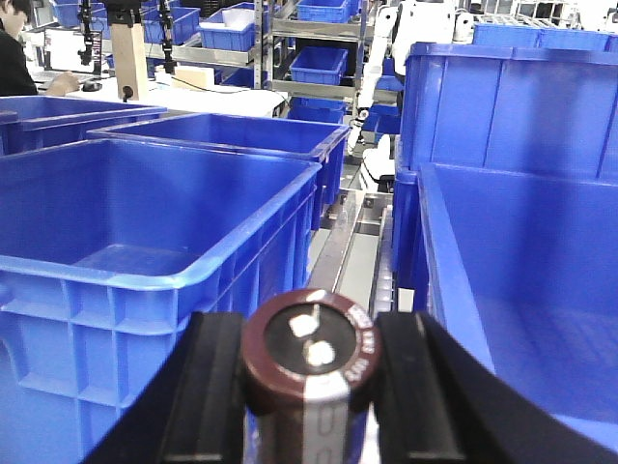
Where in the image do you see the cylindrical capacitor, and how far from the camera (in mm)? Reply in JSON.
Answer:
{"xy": [311, 350], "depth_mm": 93}

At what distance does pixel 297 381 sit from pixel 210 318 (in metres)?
0.026

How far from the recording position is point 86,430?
0.290 metres

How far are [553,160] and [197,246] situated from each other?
485 mm

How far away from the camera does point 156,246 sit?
70.2 centimetres

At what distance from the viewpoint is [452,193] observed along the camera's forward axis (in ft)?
2.037

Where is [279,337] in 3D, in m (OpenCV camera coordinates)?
(-0.006, 0.025, 0.096)

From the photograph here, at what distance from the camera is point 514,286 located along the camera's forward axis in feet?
2.071

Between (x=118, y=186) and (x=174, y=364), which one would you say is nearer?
(x=174, y=364)

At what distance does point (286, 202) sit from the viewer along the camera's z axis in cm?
43.7

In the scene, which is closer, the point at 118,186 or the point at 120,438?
the point at 120,438

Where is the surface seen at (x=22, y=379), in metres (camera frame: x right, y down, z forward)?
(-0.168, 0.097, 0.284)

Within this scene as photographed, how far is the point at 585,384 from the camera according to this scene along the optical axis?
489 millimetres

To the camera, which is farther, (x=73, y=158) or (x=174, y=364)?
(x=73, y=158)

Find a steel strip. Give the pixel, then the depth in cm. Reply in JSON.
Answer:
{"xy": [347, 242], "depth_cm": 79.3}

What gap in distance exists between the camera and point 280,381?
0.087m

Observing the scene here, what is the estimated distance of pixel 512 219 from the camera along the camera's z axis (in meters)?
0.612

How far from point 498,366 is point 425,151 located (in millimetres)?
277

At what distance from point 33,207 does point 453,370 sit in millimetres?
569
